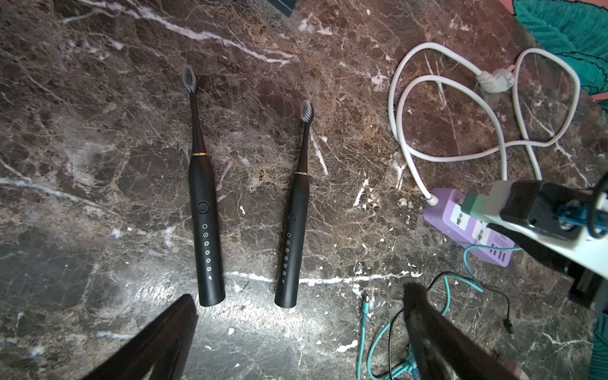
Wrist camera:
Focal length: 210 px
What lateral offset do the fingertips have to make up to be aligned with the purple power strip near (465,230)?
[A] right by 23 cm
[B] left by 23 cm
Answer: A
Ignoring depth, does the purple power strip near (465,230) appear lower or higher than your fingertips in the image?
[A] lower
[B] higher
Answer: B
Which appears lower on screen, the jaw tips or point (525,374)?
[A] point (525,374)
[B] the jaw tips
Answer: A
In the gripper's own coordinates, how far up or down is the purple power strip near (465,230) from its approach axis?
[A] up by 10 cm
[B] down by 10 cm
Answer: B
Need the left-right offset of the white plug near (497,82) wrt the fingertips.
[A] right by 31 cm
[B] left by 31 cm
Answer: A
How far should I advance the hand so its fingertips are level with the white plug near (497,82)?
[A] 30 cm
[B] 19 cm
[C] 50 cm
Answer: A
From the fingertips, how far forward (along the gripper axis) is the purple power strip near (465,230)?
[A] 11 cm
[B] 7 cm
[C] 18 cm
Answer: C
